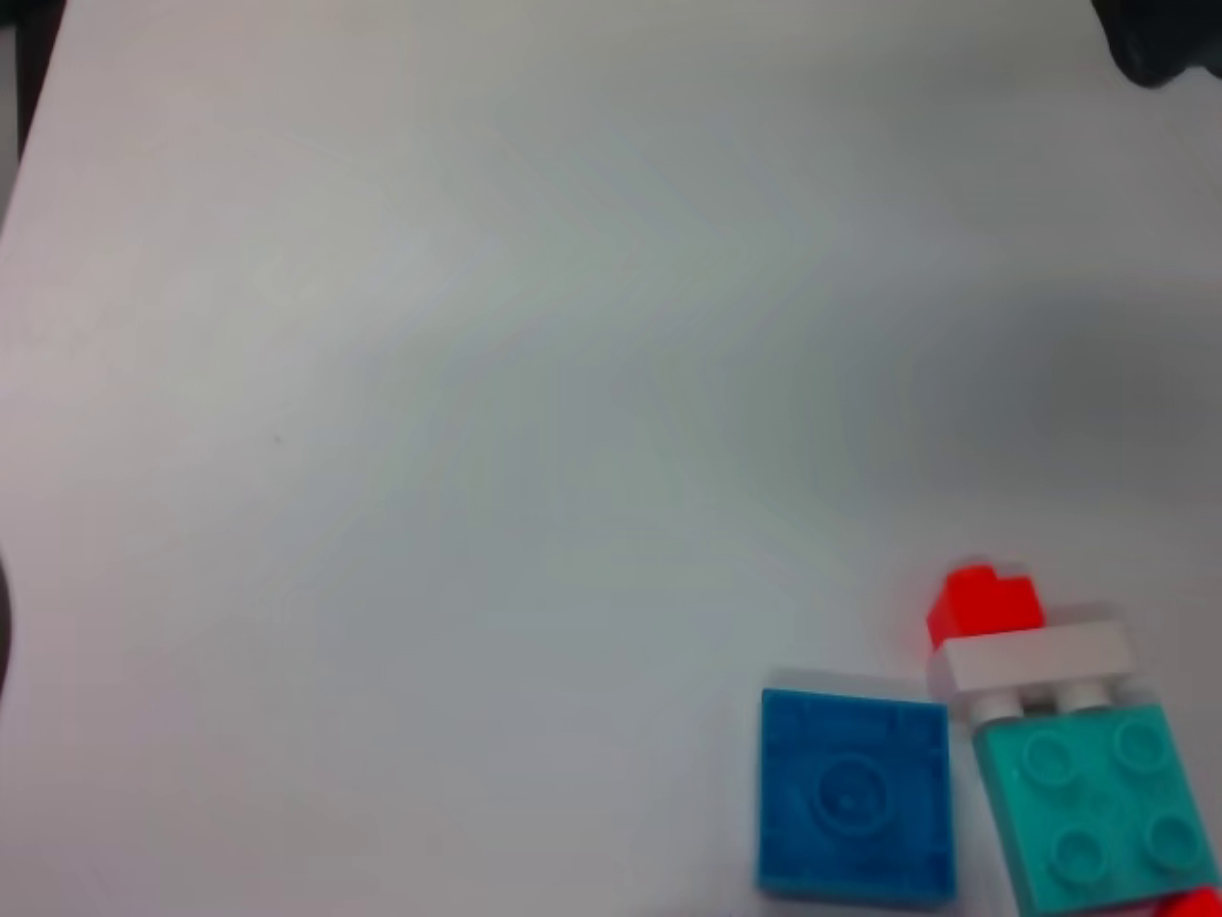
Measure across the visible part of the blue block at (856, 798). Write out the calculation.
Physical size ~ 3.1 cm
Opposite edges: (758, 795), (949, 801)
Apparent size = sqrt((949 - 758)**2 + (801 - 795)**2) = 191 px
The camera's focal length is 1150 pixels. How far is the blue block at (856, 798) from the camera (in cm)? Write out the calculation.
Distance from the camera = focal length * physical size / apparent size = 1150 * 3.1 / 191 = 18.7 cm
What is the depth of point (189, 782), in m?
0.21
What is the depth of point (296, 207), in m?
0.27
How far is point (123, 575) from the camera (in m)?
0.23
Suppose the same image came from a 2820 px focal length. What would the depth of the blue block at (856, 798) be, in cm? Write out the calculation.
Distance from the camera = focal length * physical size / apparent size = 2820 * 3.1 / 191 = 45.8 cm
